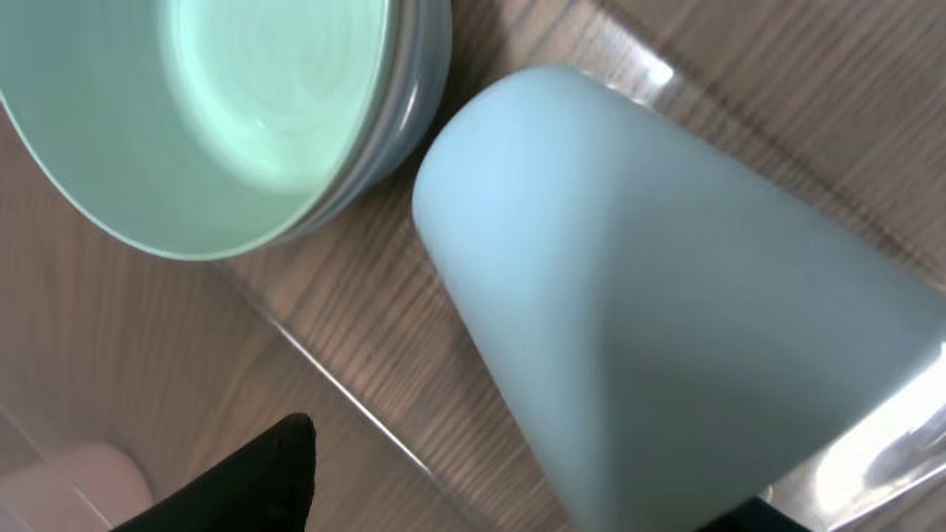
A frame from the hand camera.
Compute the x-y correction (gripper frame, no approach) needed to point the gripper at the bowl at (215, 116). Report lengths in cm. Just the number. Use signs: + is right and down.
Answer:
[-8.6, -4.8]
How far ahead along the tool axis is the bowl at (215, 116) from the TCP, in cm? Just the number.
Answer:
9.4
